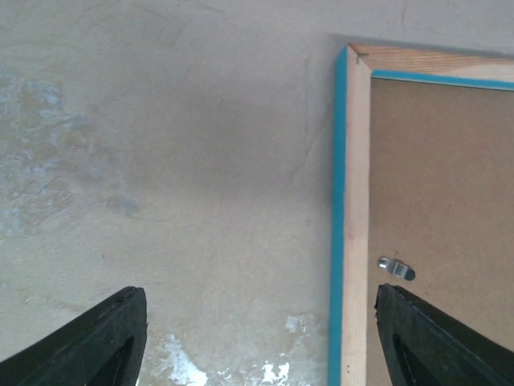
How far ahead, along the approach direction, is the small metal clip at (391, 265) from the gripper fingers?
about 8.5 centimeters
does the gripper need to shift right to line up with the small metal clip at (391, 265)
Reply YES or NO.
YES
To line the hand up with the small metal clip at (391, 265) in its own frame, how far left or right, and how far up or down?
8.1 centimeters to the right, 5.2 centimeters down
